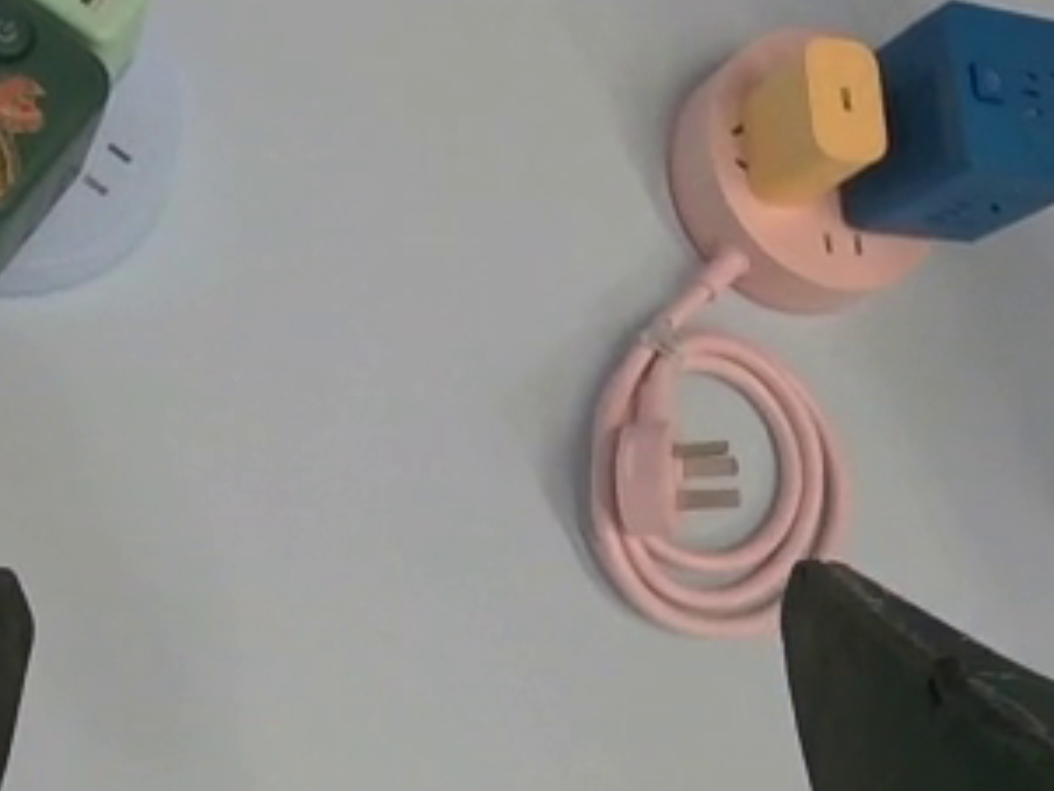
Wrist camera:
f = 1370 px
> If the camera rolled a half turn around its lens axis, which side of the image would the blue cube at (989, 124) be on, right or left?
left
> Printed on a clear overhead transparency and flipped over, which side of the yellow plug at (817, 110) would the blue cube at (989, 124) show up on, left or right?
left
